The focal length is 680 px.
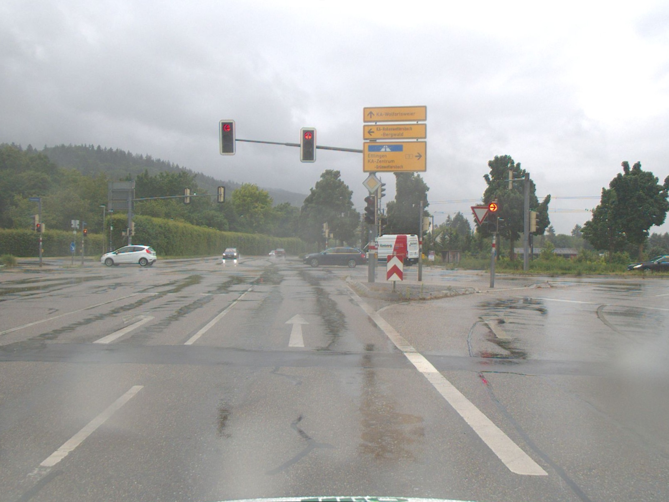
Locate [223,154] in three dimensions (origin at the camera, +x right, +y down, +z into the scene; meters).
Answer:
(-4.57, -3.77, 27.70)

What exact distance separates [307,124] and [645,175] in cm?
4053

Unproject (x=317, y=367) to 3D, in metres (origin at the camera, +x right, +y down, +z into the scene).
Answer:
(-0.21, 1.42, 8.67)

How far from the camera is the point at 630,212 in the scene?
57385 mm

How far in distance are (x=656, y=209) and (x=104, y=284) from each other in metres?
47.1

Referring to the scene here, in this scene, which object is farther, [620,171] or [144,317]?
[620,171]

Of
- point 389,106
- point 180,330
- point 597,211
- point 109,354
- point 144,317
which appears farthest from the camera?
point 597,211

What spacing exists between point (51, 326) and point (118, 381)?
5.34 m

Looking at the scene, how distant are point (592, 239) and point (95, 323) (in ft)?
232

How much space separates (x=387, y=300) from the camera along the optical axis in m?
20.8

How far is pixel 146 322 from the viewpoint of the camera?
12966 mm

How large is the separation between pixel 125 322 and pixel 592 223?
6984 cm

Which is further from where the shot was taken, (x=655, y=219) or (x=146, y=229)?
(x=146, y=229)

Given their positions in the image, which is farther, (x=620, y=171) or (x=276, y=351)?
(x=620, y=171)

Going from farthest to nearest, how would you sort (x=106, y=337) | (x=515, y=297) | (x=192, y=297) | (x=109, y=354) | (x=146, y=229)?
(x=146, y=229), (x=515, y=297), (x=192, y=297), (x=106, y=337), (x=109, y=354)

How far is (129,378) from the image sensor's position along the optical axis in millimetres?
7600

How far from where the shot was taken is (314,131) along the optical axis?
27740 millimetres

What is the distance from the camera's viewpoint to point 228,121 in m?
27.5

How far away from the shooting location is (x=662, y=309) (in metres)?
19.8

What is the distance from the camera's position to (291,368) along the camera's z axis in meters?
8.42

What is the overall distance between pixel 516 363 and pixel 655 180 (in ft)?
185

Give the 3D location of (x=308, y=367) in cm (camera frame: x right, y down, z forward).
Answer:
(-33, 141, 862)

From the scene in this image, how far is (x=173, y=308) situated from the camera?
15.6 metres
